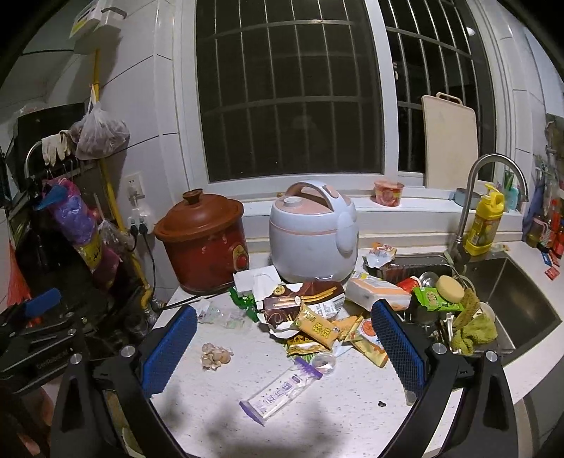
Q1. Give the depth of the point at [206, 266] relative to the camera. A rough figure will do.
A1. about 47 cm

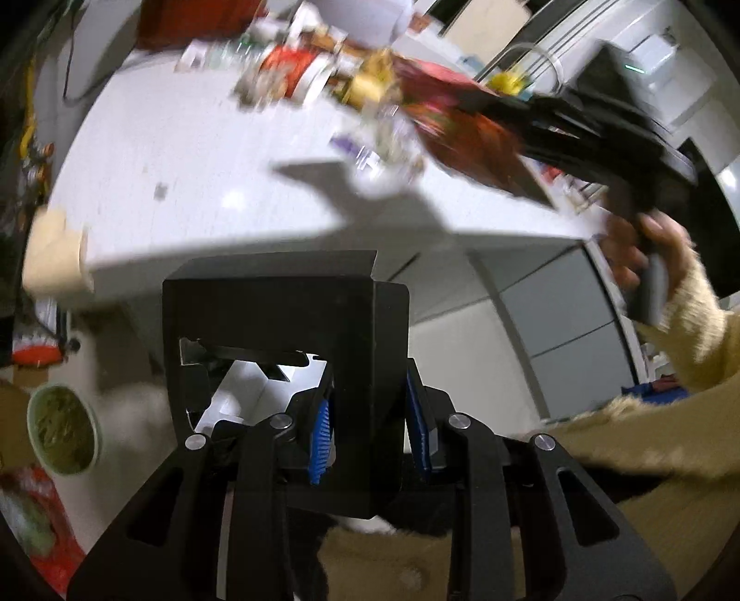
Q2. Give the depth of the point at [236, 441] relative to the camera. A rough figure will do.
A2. about 7 cm

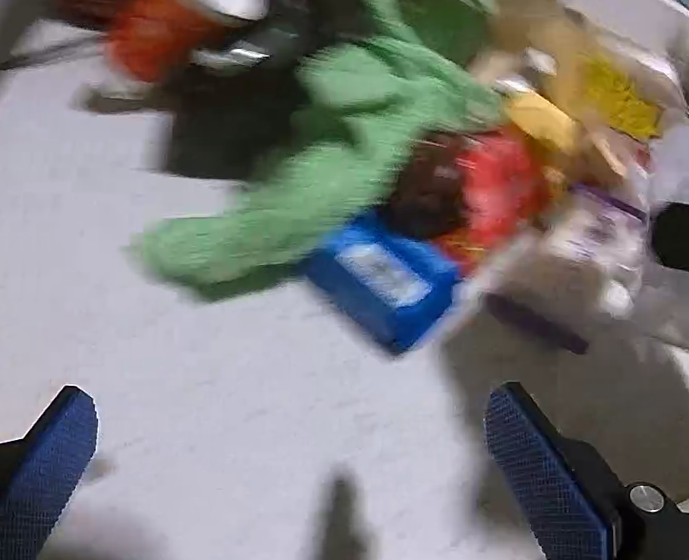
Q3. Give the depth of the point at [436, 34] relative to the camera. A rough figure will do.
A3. about 22 cm

